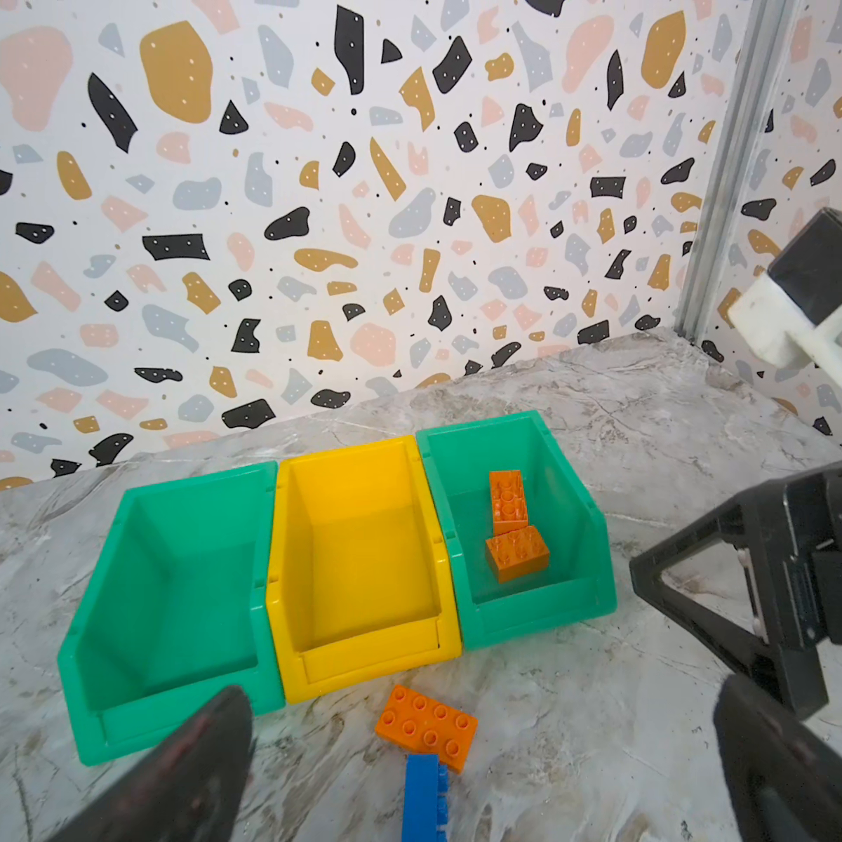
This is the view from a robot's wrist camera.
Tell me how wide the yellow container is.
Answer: 12.2 centimetres
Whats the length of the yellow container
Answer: 18.4 centimetres
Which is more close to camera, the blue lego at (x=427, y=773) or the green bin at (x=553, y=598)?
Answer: the blue lego
